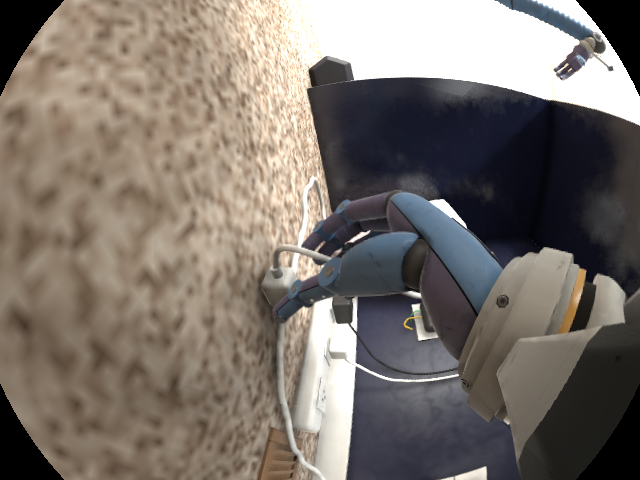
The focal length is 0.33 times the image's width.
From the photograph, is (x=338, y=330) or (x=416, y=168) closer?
(x=338, y=330)

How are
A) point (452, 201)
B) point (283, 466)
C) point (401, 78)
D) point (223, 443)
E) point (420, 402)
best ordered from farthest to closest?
point (452, 201)
point (401, 78)
point (420, 402)
point (283, 466)
point (223, 443)

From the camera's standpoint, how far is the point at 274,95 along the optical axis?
0.243 m

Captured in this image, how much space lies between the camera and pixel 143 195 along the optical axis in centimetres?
7.4

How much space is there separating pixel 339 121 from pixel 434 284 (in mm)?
539

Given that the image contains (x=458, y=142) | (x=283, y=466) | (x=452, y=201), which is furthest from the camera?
(x=452, y=201)

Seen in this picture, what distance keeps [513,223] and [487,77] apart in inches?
44.67

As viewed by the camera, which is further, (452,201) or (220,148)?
(452,201)

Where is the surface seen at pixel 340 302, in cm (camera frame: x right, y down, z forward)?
(3.4, 10.3, 33.7)

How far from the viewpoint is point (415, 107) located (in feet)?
1.442

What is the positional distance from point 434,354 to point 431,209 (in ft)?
1.462

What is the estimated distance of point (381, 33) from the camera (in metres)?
0.805

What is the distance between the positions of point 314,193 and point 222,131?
1.018ft

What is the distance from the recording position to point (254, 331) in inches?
6.43

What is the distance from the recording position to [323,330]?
300mm

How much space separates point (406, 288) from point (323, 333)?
24.3 centimetres

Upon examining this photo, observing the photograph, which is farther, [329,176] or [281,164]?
[329,176]

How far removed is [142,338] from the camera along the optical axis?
6.4 centimetres

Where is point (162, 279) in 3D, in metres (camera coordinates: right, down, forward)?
(-0.078, 0.020, 0.084)

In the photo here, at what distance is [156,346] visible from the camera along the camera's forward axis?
2.79 inches

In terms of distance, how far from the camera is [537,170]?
0.430 m

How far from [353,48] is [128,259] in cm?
146.2

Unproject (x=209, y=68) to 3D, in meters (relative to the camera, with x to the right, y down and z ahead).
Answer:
(-0.086, -0.134, 0.110)
